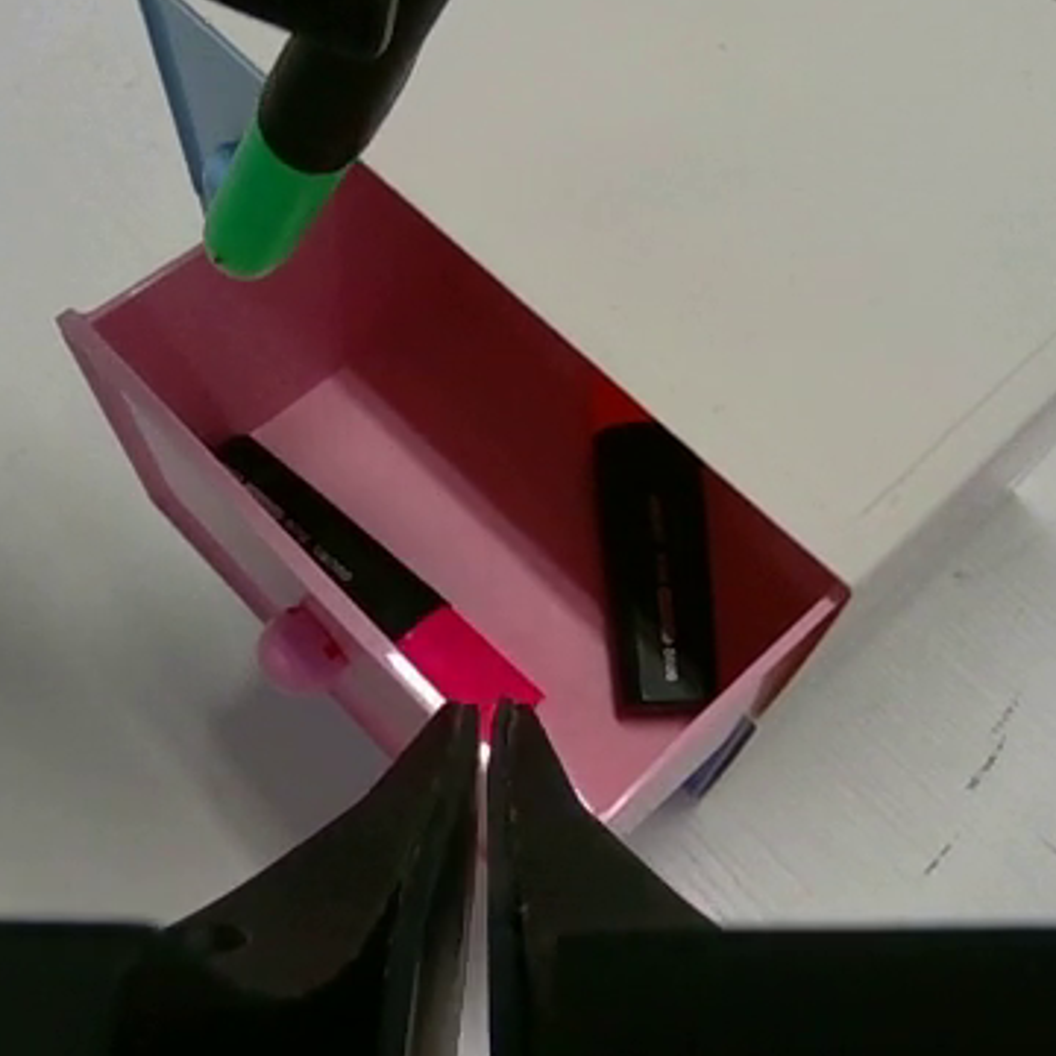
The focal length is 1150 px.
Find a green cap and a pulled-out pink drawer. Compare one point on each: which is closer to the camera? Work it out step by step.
Green cap: pixel (262, 206), depth ≈ 17.5 cm
Pulled-out pink drawer: pixel (379, 365), depth ≈ 31.4 cm
Compare the depths: 17.5 < 31.4
Closer: green cap
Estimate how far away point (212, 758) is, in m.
0.35
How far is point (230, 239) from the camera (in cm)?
18.1
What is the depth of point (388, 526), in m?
0.29
